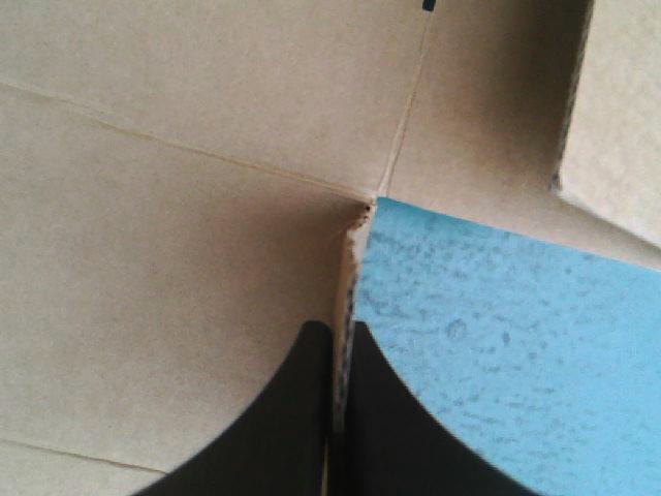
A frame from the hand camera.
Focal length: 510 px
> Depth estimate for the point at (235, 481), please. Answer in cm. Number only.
6
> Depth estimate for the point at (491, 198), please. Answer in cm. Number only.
20
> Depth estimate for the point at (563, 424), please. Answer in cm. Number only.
21
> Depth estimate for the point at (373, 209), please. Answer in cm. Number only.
19
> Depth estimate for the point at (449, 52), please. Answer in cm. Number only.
19
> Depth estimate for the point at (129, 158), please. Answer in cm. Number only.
17
